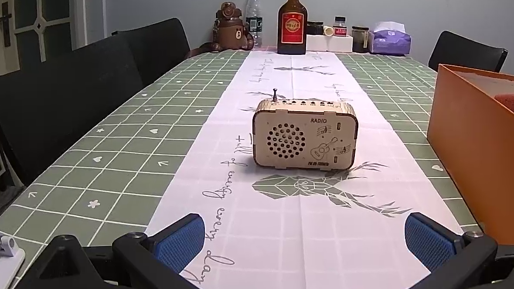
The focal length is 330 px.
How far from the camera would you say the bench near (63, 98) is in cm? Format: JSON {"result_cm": 42.1}
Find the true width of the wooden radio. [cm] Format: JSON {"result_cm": 8.1}
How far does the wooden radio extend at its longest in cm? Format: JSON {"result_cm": 11.7}
